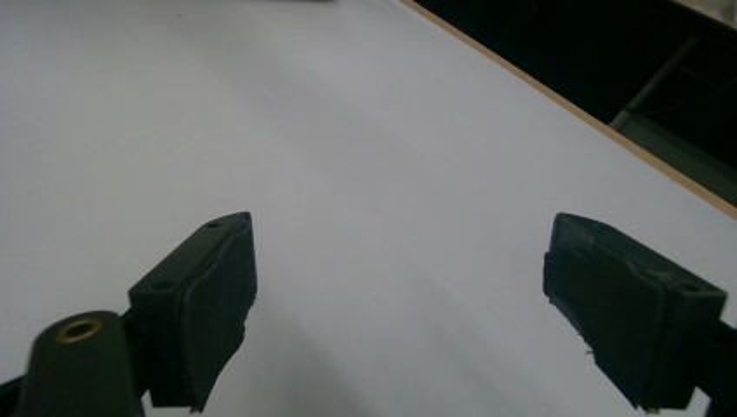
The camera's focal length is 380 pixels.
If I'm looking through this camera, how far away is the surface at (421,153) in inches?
9.6
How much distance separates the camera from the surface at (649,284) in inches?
2.7
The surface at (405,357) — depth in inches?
5.6
